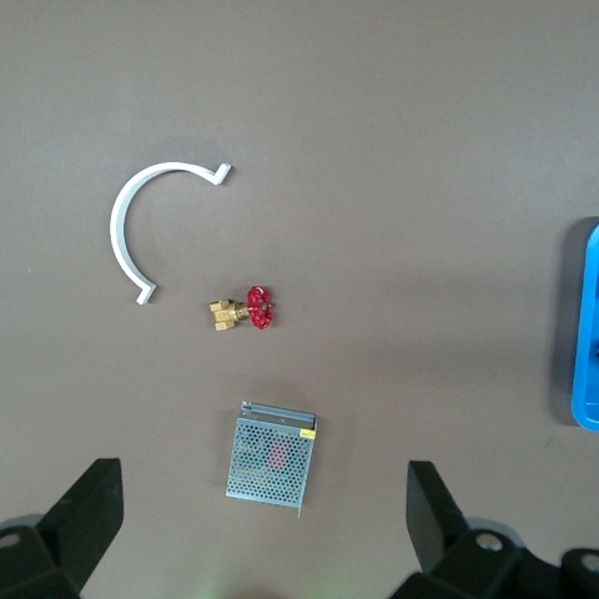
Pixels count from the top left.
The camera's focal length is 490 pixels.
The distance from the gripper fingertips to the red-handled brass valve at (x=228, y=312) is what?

43.4 cm

